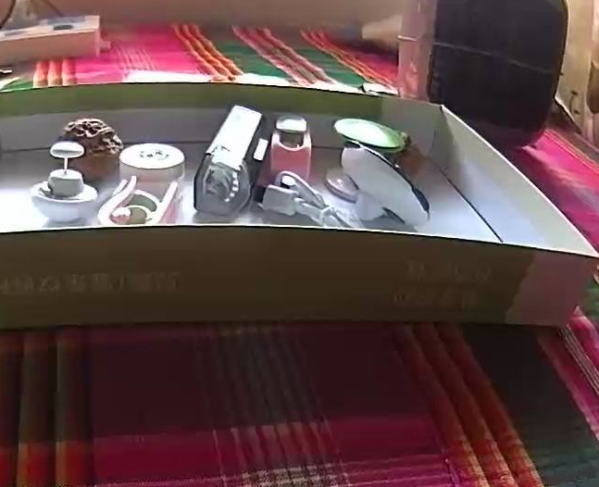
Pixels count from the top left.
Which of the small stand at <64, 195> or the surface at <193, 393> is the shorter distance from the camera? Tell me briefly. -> That's the surface at <193, 393>.
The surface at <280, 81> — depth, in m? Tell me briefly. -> It's about 0.430m away.
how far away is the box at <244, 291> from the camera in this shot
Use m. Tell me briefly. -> Maybe 0.172m.
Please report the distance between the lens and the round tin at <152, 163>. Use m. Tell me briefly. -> Maybe 0.227m.
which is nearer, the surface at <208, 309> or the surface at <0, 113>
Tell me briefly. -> The surface at <208, 309> is in front.
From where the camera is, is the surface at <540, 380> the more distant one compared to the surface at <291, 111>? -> no
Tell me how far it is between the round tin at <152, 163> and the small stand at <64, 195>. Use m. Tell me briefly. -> The distance is about 0.039m.
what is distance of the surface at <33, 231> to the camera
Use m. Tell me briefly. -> I'd estimate 0.144m.
